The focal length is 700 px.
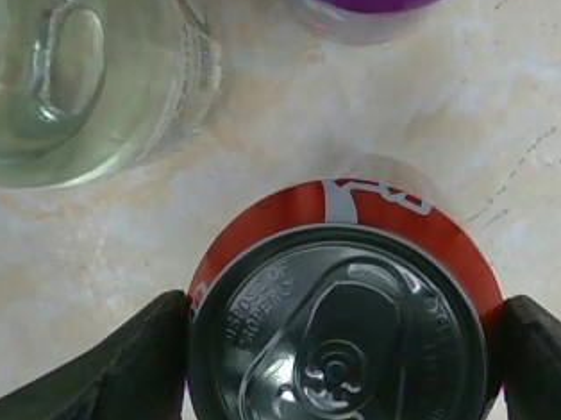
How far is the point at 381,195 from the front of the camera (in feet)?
0.457

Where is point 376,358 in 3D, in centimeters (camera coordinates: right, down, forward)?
(1.8, 2.7, 12.7)

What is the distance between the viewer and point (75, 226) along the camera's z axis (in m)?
0.276

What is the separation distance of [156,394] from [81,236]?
0.561 feet

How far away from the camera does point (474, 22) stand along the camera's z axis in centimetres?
25.4

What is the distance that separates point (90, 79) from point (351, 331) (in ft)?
0.231

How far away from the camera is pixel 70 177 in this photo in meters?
0.154

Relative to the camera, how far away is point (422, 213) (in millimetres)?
138

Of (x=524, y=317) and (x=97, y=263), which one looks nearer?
(x=524, y=317)

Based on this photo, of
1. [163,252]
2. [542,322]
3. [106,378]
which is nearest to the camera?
[106,378]

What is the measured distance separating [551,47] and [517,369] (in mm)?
166

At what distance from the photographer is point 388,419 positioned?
12.7cm

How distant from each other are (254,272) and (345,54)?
151 mm

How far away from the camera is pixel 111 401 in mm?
96

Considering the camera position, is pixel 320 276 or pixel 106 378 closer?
pixel 106 378

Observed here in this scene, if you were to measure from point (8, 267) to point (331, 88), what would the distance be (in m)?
0.143

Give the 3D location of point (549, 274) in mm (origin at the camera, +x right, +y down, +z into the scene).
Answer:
(106, 25, 265)

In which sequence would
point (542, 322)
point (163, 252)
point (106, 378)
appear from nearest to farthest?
point (106, 378)
point (542, 322)
point (163, 252)

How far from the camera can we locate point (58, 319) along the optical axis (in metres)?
0.282

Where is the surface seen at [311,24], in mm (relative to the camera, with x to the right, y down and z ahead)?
(12, -68, 257)

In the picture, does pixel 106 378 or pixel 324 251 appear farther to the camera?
pixel 324 251

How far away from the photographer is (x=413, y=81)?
0.849ft

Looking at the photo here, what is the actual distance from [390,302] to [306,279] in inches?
0.62
